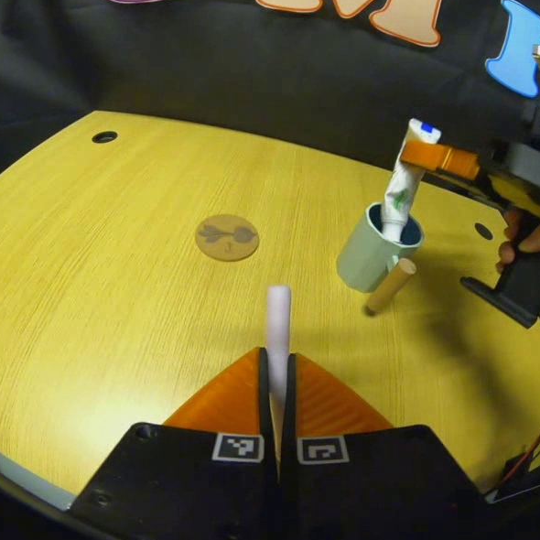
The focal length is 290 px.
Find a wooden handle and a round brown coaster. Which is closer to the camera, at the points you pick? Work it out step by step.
Wooden handle: pixel (390, 286), depth ≈ 30.4 cm
Round brown coaster: pixel (227, 236), depth ≈ 39.8 cm
Compare the depths: 30.4 < 39.8
Closer to the camera: wooden handle
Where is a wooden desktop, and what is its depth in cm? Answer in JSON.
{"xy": [90, 304], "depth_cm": 26.6}
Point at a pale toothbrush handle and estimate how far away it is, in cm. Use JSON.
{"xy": [276, 323], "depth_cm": 13.8}
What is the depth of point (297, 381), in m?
0.112
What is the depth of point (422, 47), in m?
0.415
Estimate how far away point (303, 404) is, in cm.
9.4
